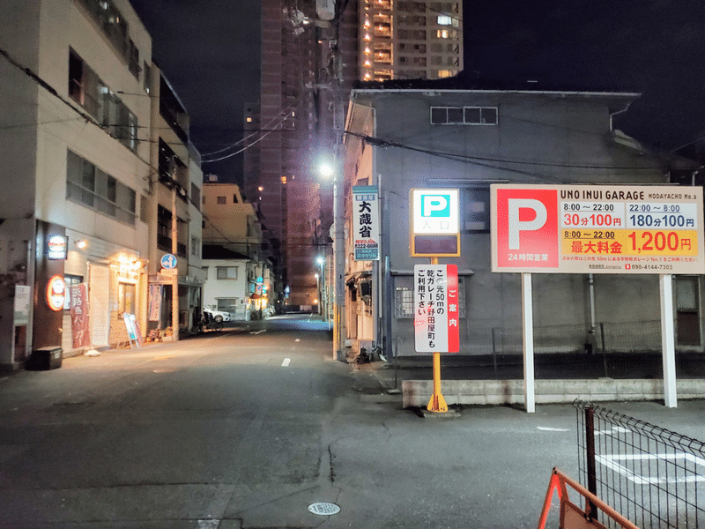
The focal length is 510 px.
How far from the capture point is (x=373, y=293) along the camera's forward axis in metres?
18.4

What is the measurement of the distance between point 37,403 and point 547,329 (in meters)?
15.6

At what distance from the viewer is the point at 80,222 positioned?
62.5ft

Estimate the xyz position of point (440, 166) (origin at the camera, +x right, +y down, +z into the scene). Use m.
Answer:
(3.24, -3.63, 18.67)

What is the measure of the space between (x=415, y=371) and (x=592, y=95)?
1232 cm

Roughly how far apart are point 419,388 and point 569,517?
20.4ft

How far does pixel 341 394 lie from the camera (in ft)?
38.2

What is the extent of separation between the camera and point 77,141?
61.3 feet

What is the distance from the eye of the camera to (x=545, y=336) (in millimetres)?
18219

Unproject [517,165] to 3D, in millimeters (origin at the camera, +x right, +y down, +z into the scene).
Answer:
(6145, -3687, 18812)

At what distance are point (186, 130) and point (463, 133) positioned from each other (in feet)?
76.4

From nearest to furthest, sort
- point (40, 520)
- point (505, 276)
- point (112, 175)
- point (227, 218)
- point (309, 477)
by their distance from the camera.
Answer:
point (40, 520), point (309, 477), point (505, 276), point (112, 175), point (227, 218)

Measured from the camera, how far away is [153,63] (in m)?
28.5

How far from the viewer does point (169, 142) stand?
3062 cm

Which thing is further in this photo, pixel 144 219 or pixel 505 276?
pixel 144 219

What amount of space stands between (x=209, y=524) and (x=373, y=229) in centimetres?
1201

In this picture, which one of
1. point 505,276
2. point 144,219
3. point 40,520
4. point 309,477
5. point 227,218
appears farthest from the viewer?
point 227,218

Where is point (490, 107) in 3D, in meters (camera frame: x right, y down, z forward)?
(5.17, -5.89, 18.95)

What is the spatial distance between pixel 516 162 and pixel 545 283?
15.0ft

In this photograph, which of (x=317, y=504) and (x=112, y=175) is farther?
(x=112, y=175)

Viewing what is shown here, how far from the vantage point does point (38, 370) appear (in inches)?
596

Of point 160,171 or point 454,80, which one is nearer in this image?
point 454,80

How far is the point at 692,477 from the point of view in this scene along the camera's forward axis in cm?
623
